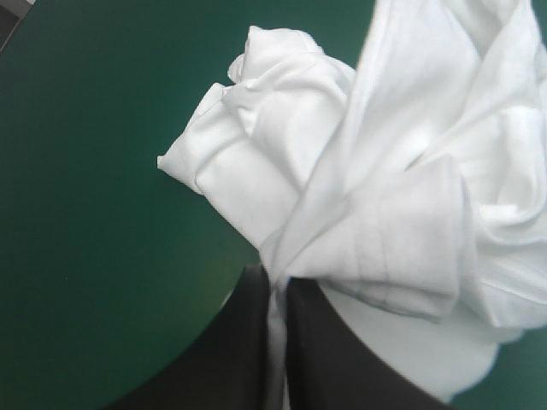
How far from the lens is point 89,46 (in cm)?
52.2

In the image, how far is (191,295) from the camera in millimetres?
347

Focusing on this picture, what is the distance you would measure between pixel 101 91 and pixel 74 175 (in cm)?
10.1

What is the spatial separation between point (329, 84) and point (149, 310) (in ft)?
0.78

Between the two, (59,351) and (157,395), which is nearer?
(157,395)

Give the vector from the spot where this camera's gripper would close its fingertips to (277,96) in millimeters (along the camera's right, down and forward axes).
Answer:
(2, -99, 191)

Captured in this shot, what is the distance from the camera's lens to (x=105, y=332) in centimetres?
37.3

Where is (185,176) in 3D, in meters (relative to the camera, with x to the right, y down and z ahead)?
(-0.076, -0.008, 0.369)

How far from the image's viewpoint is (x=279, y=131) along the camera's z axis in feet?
1.00

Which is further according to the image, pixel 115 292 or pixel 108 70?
pixel 108 70

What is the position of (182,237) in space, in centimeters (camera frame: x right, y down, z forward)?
(-7.8, 4.6, 36.9)

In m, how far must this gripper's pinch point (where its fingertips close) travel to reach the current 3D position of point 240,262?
0.22

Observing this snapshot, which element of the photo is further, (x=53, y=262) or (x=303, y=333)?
(x=53, y=262)

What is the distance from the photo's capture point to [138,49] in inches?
18.81

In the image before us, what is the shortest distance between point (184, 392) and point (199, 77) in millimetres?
392

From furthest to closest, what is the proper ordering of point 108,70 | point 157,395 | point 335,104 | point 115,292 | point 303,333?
point 108,70 → point 115,292 → point 335,104 → point 303,333 → point 157,395

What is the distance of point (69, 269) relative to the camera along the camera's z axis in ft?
1.36

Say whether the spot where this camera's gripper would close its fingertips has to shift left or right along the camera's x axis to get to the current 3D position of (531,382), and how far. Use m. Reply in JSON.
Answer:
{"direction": "right", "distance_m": 0.143}

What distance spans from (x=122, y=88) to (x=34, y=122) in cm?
13.7

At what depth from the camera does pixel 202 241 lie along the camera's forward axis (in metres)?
0.36

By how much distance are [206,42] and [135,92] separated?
0.316 feet

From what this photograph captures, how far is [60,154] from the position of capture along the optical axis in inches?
18.86

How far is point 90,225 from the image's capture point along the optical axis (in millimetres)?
423

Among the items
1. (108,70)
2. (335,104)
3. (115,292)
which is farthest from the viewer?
(108,70)

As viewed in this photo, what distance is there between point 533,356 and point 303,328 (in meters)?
0.22

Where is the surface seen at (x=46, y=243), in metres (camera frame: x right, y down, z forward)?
(-0.233, 0.060, 0.441)

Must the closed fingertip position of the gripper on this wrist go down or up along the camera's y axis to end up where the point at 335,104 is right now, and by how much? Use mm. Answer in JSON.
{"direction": "up", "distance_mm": 89}
